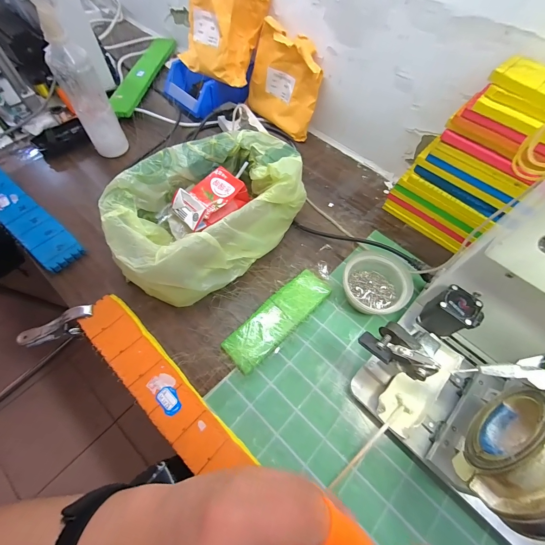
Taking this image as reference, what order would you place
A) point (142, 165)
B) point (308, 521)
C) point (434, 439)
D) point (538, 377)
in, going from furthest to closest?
point (142, 165)
point (434, 439)
point (538, 377)
point (308, 521)

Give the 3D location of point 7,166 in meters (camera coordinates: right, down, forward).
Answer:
(-0.529, -0.212, 0.561)

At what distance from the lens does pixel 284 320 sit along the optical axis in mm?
416

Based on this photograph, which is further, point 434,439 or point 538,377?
point 434,439

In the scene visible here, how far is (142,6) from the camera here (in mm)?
789

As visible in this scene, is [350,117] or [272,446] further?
[350,117]

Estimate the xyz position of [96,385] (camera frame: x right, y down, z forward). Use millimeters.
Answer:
(-598, 382, 953)

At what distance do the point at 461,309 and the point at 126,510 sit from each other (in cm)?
37.3

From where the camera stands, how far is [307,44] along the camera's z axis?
51.5 cm

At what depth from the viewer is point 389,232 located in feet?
1.725

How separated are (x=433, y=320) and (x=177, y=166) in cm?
42.0

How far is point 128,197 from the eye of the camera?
1.295 feet

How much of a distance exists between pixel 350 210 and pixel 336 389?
327mm

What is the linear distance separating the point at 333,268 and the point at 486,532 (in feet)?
1.195

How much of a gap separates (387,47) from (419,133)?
0.144m

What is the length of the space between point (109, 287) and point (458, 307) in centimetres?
48.8

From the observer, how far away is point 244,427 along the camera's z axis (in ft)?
1.173

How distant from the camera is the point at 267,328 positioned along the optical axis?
409mm

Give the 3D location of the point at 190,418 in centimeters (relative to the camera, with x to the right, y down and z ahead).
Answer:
(-9.8, 17.5, 33.7)

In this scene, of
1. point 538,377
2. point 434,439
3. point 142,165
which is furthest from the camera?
point 142,165

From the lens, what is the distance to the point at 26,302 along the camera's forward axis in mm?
1041

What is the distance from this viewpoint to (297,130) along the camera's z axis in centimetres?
61.2

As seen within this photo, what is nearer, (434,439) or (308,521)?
(308,521)
